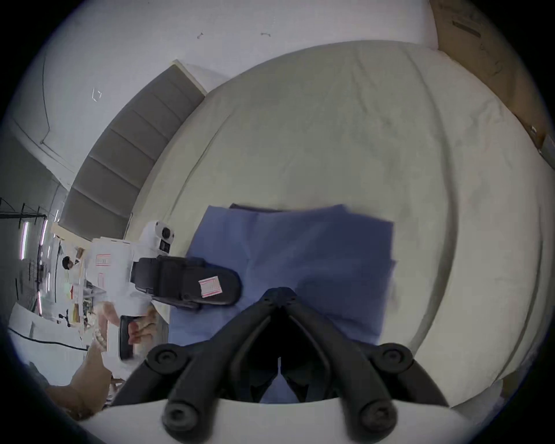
Determine whether the spot at pixel (286, 297) is positioned at a distance of less than 20 cm from the camera. Yep
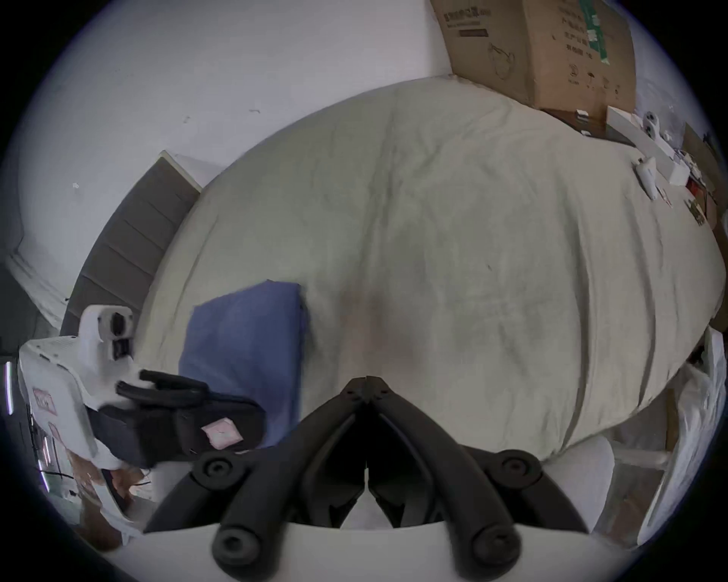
Determine whether the spot at pixel (335, 158) is positioned at a distance of less than 19 cm from the camera. Nope
